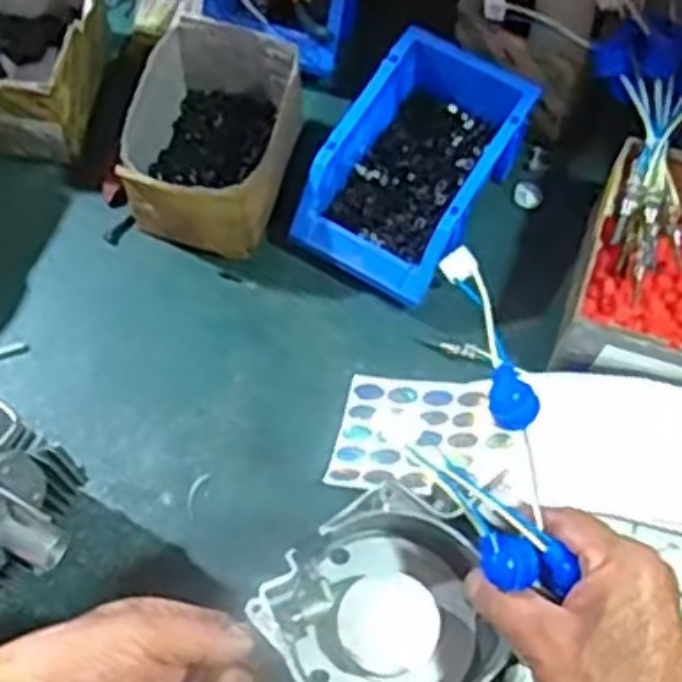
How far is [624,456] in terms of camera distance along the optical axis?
0.695 m

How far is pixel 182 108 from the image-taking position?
2.738 feet

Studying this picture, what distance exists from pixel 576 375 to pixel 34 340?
410mm

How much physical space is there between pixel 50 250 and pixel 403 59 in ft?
1.017

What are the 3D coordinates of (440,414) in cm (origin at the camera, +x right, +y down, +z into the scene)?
(7.2, 5.3, 72.5)

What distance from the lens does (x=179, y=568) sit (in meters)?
0.709

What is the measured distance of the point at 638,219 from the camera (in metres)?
0.699

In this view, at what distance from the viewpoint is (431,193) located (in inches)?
31.49

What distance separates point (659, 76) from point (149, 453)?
44.3 centimetres

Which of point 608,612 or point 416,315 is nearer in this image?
point 608,612

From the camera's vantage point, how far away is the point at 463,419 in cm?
71.9

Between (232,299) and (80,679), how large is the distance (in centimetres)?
39.3

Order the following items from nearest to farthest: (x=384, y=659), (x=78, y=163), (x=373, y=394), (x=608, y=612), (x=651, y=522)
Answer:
(x=608, y=612)
(x=384, y=659)
(x=651, y=522)
(x=373, y=394)
(x=78, y=163)

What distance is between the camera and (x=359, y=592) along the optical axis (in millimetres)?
498

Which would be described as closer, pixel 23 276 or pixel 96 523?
pixel 96 523

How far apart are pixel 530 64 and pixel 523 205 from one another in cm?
10.5

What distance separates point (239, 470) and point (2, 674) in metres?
0.302

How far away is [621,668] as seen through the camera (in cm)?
42.0

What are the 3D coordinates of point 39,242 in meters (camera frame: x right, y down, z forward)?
(-0.237, -0.076, 0.799)

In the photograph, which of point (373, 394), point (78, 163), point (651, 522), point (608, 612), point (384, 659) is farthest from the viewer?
point (78, 163)

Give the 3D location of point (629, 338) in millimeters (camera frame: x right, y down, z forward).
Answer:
(195, -1, 684)

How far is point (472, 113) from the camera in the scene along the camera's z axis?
81.8 centimetres

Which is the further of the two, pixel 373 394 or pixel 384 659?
pixel 373 394
